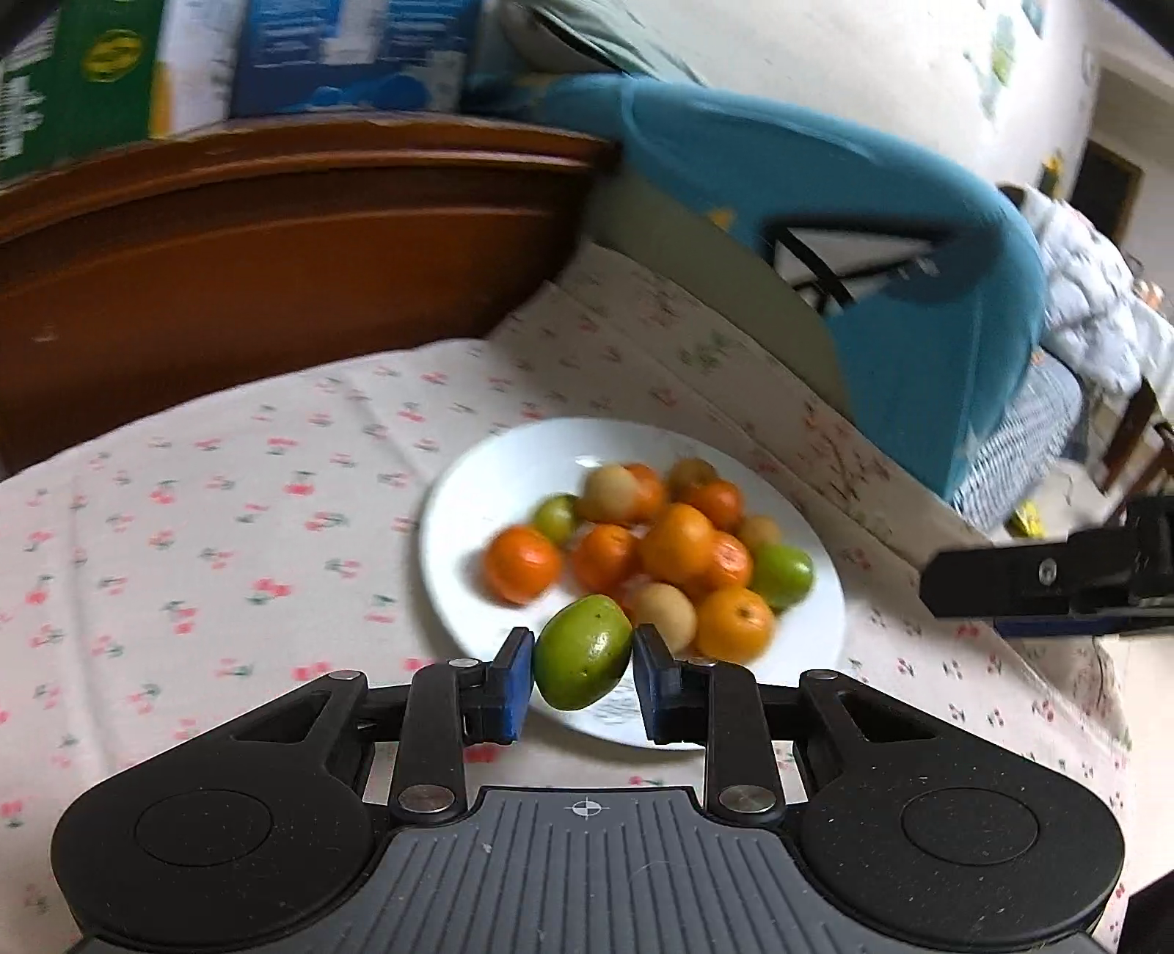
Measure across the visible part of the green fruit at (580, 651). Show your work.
Actual size ≈ 2.5 cm
Edges: (554, 616), (610, 691)
Size in the image = √((610 - 554)² + (691 - 616)²) = 94 px
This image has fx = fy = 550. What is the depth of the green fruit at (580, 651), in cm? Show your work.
Depth = focal length × actual size / size in the image = 550 × 2.5 / 94 = 14.6 cm
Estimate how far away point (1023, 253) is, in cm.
17.2
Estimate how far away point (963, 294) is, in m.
0.193
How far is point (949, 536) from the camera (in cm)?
24.1
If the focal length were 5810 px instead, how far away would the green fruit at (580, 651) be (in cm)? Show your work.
Depth = focal length × actual size / size in the image = 5810 × 2.5 / 94 = 154.5 cm
